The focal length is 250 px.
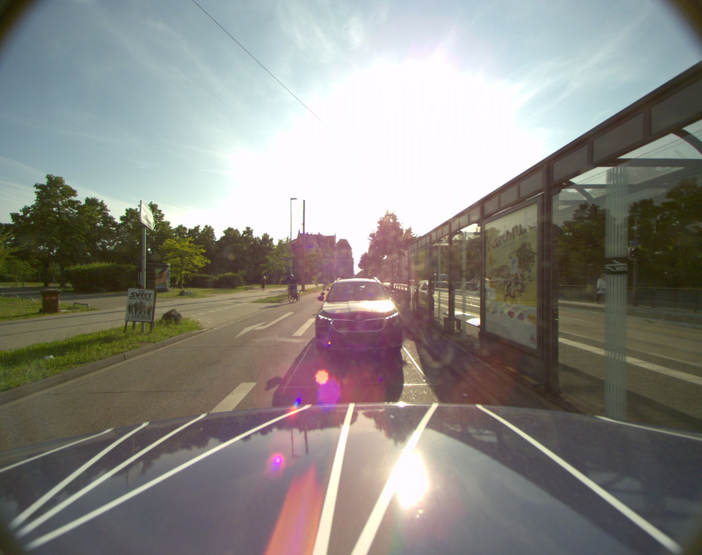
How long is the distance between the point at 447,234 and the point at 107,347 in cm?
826

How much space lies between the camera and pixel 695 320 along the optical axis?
830cm

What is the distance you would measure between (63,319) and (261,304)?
27.6 ft

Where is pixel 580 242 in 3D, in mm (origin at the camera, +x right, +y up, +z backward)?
(34914, 5688, -37754)

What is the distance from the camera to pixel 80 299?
57.3 feet

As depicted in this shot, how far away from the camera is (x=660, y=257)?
77.2ft

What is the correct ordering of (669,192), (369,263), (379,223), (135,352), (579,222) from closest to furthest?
1. (669,192)
2. (579,222)
3. (135,352)
4. (379,223)
5. (369,263)

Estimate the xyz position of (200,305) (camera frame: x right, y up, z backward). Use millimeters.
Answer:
(-8666, -1420, -14085)

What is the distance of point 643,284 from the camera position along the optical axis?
67.4 ft

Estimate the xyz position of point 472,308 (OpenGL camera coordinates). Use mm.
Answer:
(6874, -1622, -14070)

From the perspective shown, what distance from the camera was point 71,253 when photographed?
30.8 m

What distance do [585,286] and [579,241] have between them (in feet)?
70.4

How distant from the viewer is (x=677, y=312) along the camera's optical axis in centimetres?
1075

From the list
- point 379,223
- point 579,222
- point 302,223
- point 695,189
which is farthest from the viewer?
point 302,223

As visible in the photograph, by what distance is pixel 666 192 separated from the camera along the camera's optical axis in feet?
9.95

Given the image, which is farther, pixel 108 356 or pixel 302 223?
pixel 302 223

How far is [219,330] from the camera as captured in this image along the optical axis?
27.6 feet

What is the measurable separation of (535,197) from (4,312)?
18780mm

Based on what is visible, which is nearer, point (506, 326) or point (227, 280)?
point (506, 326)

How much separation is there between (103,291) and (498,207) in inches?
1233

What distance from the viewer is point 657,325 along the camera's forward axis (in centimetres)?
894

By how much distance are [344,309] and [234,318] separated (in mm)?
7248

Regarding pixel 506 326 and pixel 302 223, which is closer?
pixel 506 326
